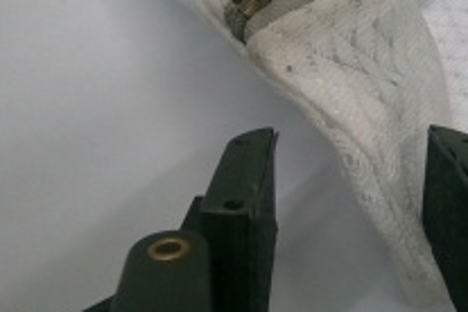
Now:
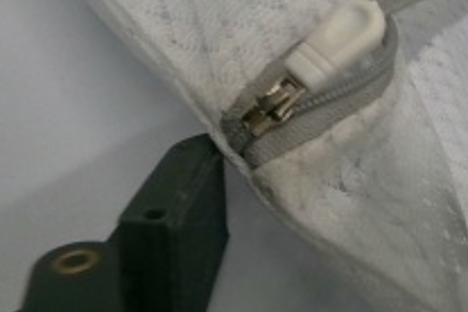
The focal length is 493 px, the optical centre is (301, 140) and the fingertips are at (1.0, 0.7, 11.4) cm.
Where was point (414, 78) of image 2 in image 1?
[435, 16]
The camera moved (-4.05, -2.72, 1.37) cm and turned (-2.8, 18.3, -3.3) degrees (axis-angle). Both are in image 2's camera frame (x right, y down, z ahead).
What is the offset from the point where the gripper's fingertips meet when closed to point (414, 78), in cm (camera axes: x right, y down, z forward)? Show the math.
Same point in image 1: (435, 16)
Lens distortion: small
Without the rotation = (435, 16) rotated by (2.8, -18.3, 3.3) degrees = (282, -2)
Disparity in x = 282 − 414 = -132 px
Pixels from centre = 282 − 301 = -19 px
Depth = (focal length × move right − pixels from centre × move ahead) / disparity = (493 × (-4.05) − (-19) × 1.37) / (-132) = (-1996.65 − (-26.03)) / (-132) = -1970.62 / (-132) = 14.9 cm
Right of the camera = (x − centre x) × depth / focal length = (414 − 301) × 14.9 / 493 = 3.4 cm
Down from the camera = (y − centre y) × depth / focal length = (78 − 140) × 14.9 / 493 = -1.9 cm
From the fingertips = (right, down, depth) − fingertips = (3.4, -1.9, 14.9) − (1.0, 0.7, 11.4) = (2.4, -2.6, 3.5) cm
Would closing now pinch that exact spot? no
